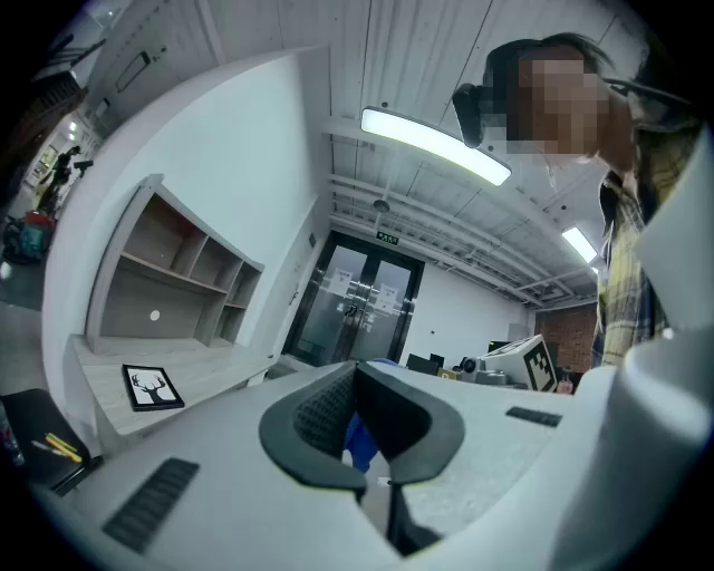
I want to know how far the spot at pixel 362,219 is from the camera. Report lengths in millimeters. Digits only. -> 2702
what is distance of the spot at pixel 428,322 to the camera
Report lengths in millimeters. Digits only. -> 2736
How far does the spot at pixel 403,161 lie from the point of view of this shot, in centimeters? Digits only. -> 151.6
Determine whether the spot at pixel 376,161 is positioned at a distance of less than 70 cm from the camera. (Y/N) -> N
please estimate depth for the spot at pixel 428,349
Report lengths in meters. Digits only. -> 2.633
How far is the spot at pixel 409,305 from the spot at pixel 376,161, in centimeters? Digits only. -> 225.9
